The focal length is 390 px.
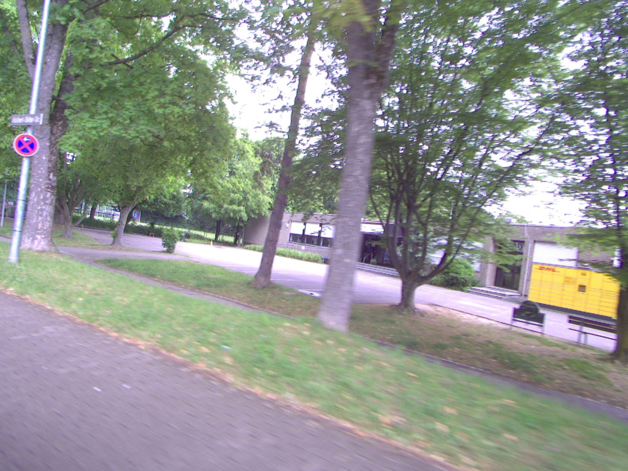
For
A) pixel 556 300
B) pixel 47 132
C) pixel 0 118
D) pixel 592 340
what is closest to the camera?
pixel 47 132

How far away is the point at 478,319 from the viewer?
14471mm

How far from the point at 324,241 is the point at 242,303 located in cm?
3210

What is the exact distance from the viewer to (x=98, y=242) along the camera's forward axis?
26.6 metres

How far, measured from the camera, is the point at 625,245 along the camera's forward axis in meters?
9.23

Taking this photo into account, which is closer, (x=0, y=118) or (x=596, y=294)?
(x=596, y=294)

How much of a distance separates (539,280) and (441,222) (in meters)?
11.8

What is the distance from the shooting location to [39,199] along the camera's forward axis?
10262 mm

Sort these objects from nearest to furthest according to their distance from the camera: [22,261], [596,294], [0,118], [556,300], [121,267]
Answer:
[22,261], [121,267], [596,294], [556,300], [0,118]

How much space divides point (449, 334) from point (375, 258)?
817 inches

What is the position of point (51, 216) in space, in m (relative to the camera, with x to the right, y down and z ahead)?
(-7.11, -0.48, 10.52)

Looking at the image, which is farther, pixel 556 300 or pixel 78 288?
pixel 556 300

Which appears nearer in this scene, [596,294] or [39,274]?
[39,274]

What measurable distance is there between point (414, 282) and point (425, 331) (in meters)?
2.37

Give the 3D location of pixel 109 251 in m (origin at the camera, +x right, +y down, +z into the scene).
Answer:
(-10.97, 0.86, 20.76)

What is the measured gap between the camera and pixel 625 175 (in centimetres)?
805

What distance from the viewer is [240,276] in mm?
17356

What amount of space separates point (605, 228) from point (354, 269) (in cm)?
831

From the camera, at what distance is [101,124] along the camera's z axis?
32.4 feet

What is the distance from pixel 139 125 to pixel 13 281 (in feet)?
18.7

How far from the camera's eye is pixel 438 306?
1652cm

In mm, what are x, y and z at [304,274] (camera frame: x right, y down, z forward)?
(-542, 2154, 22298)

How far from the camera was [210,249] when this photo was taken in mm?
33813
